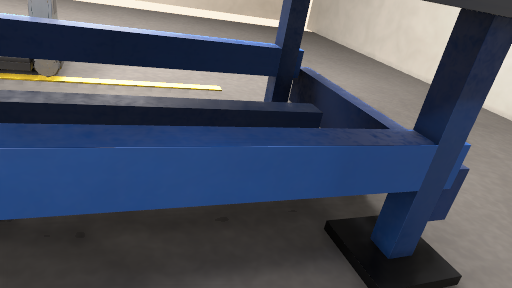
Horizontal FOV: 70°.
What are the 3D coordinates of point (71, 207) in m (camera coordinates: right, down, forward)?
(-0.355, 0.122, 0.700)

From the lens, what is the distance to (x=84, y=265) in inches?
38.54

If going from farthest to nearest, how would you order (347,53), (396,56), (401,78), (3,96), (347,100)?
(347,53), (396,56), (401,78), (347,100), (3,96)

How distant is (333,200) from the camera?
149.2 cm

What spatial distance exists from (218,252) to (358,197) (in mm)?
711

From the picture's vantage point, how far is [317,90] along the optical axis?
5.925 feet

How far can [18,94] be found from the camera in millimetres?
1115

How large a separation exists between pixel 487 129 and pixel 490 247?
1735 millimetres

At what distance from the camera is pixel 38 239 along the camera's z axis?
1.03 meters

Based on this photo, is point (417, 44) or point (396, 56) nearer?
point (417, 44)

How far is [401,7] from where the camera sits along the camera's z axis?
170.44 inches

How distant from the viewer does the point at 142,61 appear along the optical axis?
5.408 ft

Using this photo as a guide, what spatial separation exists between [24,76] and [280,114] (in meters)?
1.59

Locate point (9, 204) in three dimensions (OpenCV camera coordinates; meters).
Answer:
(-0.444, 0.109, 0.656)

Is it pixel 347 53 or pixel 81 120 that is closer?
pixel 81 120

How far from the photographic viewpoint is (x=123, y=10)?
4.75 meters

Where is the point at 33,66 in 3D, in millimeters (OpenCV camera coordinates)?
(-1271, -443, 2078)

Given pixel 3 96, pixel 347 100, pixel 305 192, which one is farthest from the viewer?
pixel 347 100

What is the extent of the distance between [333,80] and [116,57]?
219.1 cm

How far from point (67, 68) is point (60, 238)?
165.5 cm

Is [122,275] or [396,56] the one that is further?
[396,56]

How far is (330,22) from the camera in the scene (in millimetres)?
5696

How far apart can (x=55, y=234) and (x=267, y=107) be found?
2.702 feet
